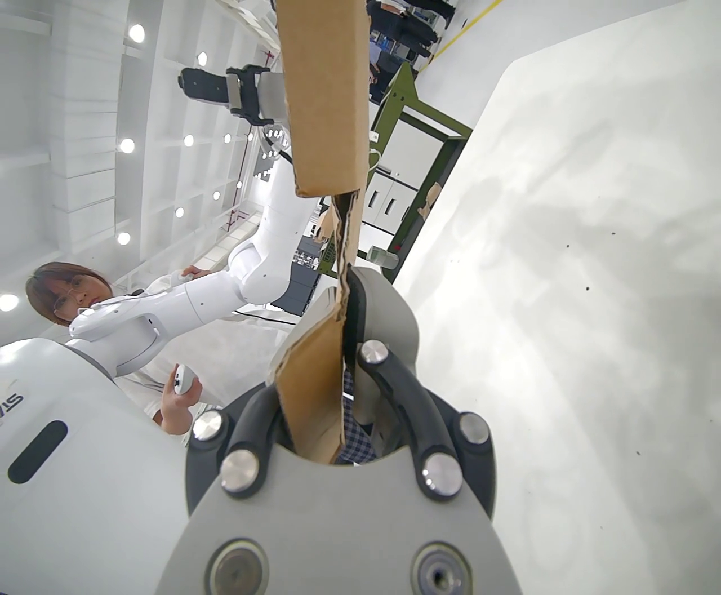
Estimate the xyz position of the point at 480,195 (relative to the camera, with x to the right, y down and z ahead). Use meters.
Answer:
(0.205, -0.145, 0.424)

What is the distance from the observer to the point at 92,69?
270.7 centimetres

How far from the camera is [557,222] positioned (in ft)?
0.897

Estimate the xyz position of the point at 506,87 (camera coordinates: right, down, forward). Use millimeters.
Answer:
(265, -343, 439)

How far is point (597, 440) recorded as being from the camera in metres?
0.178

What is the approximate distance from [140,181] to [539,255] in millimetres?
5110

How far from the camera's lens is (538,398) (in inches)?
9.31

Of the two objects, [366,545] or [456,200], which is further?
[456,200]

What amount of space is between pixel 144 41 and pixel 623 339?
5.217 metres

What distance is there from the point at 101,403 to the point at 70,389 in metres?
0.039

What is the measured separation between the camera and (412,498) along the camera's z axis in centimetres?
5.3

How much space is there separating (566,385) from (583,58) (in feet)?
1.246

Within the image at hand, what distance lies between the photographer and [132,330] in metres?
0.453

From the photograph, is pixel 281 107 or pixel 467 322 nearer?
pixel 281 107

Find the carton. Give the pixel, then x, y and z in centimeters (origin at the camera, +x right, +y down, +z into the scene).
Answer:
(324, 96), at (-0.8, -5.2, 7.2)

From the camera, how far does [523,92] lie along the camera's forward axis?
0.389m

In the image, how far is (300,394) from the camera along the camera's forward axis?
0.079m

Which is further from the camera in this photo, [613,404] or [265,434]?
[613,404]
